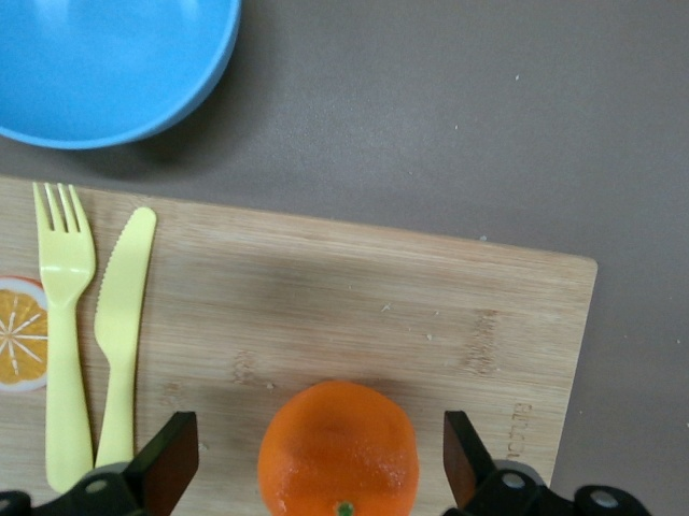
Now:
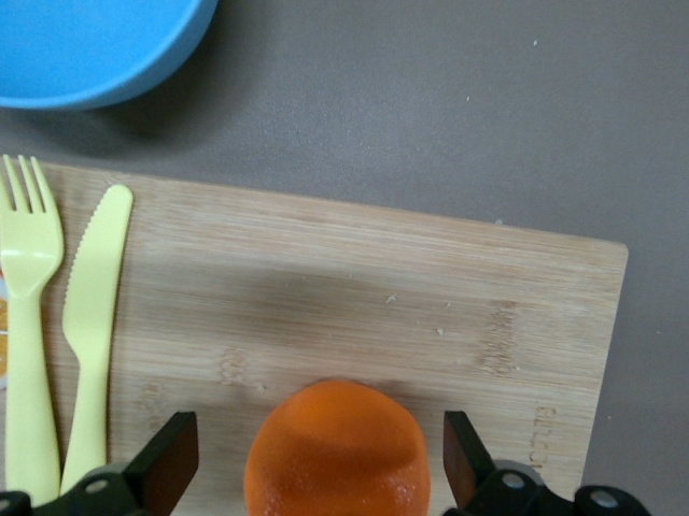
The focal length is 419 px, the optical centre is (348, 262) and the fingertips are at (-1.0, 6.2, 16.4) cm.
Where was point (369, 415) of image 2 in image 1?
[366, 411]
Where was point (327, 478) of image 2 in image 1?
[330, 465]
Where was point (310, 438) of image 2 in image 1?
[315, 430]
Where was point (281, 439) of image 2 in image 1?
[290, 431]
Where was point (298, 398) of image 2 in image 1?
[304, 396]
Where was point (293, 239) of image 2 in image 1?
[299, 255]
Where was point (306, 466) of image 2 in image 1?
[312, 454]
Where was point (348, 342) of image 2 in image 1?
[347, 346]
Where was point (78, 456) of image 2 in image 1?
[108, 446]
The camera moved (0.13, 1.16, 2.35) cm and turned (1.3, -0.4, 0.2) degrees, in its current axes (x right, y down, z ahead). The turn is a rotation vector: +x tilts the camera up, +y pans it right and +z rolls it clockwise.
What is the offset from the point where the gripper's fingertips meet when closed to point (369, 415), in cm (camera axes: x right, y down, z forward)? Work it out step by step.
Match in image 1: (366, 411)
Lens distortion: small
Without the rotation = (366, 411) rotated by (-1.3, 0.4, -0.2) degrees = (370, 422)
Parallax in y = 422 - 415 = 7 px, too small to triangulate
Estimated depth ≈ 16.4 cm
Right of the camera = (x - centre x) × depth / focal length = (369 - 348) × 16.4 / 419 = 0.8 cm
Down from the camera = (y - centre y) × depth / focal length = (415 - 262) × 16.4 / 419 = 6.0 cm
From the fingertips = (right, down, depth) - fingertips = (0.8, 6.0, 16.4) - (-1.0, 6.2, 16.4) = (1.8, -0.2, 0.0) cm
Would closing now pinch that exact spot? yes
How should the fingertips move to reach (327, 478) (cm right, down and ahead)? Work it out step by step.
Match in image 1: (330, 465)
Lens distortion: small
Without the rotation = (330, 465) rotated by (-1.3, 0.4, -0.2) degrees = (333, 477)
Parallax in x = 333 - 327 = 6 px, too small to triangulate
Estimated depth ≈ 14.5 cm
Right of the camera = (x - centre x) × depth / focal length = (327 - 348) × 14.5 / 419 = -0.7 cm
Down from the camera = (y - centre y) × depth / focal length = (478 - 262) × 14.5 / 419 = 7.5 cm
From the fingertips = (right, down, depth) - fingertips = (-0.7, 7.5, 14.5) - (-1.0, 6.2, 16.4) = (0.3, 1.3, -1.9) cm
Would closing now pinch that exact spot? maybe
